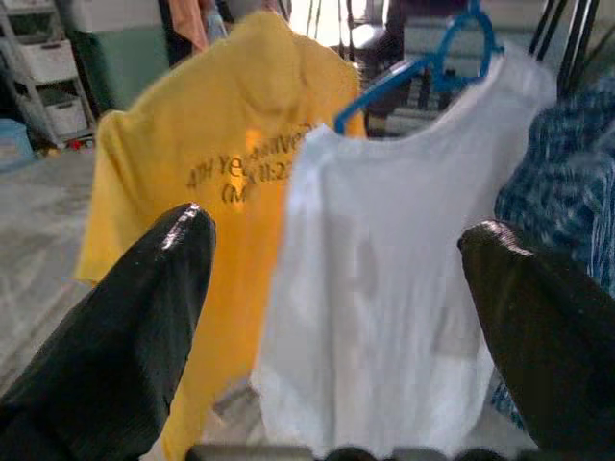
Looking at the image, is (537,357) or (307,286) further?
(307,286)

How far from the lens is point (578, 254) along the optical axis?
0.272 metres

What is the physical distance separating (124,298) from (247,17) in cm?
39.5

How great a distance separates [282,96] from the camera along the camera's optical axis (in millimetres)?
436

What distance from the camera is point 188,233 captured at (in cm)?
8.4

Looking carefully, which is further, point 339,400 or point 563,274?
point 339,400

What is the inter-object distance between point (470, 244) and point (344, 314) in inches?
10.69

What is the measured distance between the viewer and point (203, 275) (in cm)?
9.2

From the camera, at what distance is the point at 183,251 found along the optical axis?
0.080 m

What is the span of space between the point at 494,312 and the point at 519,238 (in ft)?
0.058

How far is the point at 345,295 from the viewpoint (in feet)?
1.154

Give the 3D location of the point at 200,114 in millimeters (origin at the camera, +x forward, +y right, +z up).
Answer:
(419, -116, 120)

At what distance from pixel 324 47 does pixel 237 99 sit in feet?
0.383

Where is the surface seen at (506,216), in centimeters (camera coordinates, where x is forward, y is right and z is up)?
(37.6, 19.0, 1.0)

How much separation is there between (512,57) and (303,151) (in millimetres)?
245

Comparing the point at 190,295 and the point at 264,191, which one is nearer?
the point at 190,295

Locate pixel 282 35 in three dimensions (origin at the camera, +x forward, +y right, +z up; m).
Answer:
(0.399, -0.027, 0.196)

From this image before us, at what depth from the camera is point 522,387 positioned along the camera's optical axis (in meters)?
0.081

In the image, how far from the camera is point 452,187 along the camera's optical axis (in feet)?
1.194

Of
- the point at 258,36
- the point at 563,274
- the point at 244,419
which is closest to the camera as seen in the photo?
the point at 563,274

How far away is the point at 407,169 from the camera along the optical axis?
338 mm

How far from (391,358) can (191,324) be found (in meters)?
0.353

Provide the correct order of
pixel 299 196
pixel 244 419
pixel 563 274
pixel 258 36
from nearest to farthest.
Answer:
pixel 563 274
pixel 299 196
pixel 258 36
pixel 244 419
